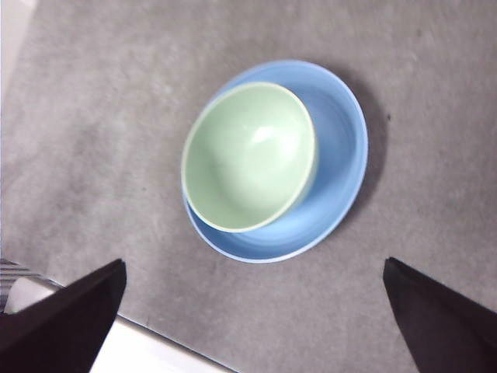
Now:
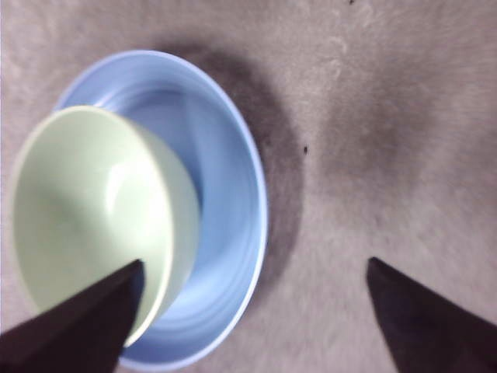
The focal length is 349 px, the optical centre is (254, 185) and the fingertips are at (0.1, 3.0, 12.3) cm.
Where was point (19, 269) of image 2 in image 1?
[187, 190]
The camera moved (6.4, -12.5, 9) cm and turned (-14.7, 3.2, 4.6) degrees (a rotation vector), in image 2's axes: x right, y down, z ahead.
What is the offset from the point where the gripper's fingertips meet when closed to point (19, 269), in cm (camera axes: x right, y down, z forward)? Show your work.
Same point in image 1: (187, 190)
Lens distortion: small
Without the rotation = (187, 190) rotated by (14.7, -3.2, -4.6) degrees = (161, 105)
Parallax in y = 105 - 269 = -164 px
Pixels from centre = 105 - 185 = -80 px
Depth = (focal length · move down - pixels from centre · move ahead) / parallax = (349 · (-12.5) - (-80) · 9) / (-164) = (-4362.5 - (-720)) / (-164) = -3642.5 / (-164) = 22.2 cm
Right of the camera ≈ -14.8 cm
Down from the camera ≈ 5.3 cm
From the fingertips = (right, down, depth) - fingertips = (-14.8, 5.3, 22.2) - (0.1, 3.0, 12.3) = (-14.9, 2.3, 9.9) cm
If I closed now, would that point be between the fingertips? no
